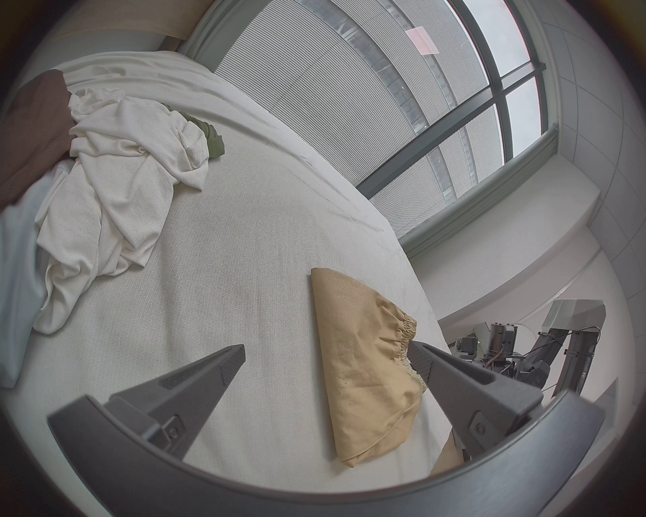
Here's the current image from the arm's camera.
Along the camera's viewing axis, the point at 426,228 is 1567 millimeters out.
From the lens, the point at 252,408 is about 115 millimeters away.
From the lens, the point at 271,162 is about 385 millimeters away.
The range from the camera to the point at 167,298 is 115 millimeters.
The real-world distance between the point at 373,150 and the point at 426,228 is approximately 920 millimeters.
